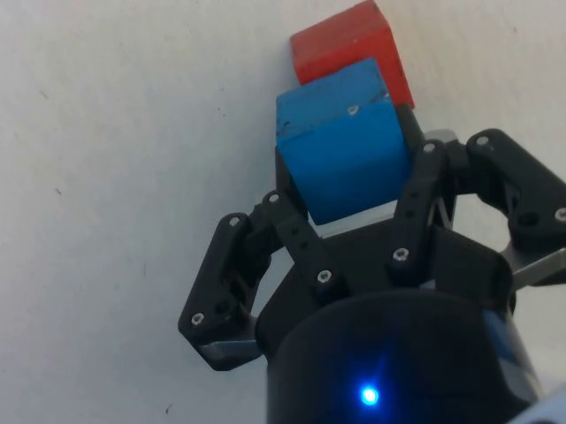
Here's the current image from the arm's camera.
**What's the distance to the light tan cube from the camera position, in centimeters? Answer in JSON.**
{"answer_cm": null}

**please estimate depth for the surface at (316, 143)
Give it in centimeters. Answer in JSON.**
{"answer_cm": 20.1}

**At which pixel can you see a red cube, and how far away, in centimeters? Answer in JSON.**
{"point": [350, 48], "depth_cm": 26.1}

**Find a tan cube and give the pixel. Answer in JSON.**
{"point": null}

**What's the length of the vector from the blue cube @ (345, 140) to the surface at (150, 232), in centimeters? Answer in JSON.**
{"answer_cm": 22.6}

